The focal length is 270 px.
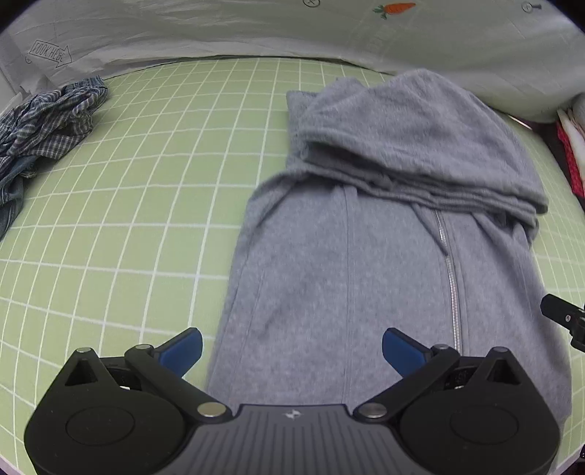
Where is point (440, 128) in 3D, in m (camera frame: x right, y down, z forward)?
(0.157, -0.146, 0.231)

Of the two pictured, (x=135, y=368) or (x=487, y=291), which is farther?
(x=487, y=291)

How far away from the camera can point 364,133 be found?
221mm

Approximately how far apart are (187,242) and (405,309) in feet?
0.60

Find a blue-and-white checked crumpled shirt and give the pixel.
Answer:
(48, 124)

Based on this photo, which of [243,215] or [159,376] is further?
[243,215]

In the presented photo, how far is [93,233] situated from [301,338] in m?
0.22

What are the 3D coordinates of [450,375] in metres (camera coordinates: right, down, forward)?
(0.055, 0.038, 0.077)

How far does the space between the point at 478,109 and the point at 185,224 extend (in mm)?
347

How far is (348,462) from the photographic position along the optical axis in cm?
4.2

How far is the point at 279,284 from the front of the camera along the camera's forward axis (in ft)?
0.63

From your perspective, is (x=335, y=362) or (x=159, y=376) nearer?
(x=159, y=376)

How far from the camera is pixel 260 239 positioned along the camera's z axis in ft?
0.69

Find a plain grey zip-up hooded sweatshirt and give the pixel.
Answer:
[384, 234]

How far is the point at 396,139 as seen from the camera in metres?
0.23

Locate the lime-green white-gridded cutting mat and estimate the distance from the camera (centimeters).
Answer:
(146, 190), 23.8 centimeters

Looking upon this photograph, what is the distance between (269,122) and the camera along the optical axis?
294mm

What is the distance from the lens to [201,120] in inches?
11.51

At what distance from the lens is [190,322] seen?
18.6 centimetres

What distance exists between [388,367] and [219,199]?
197 millimetres
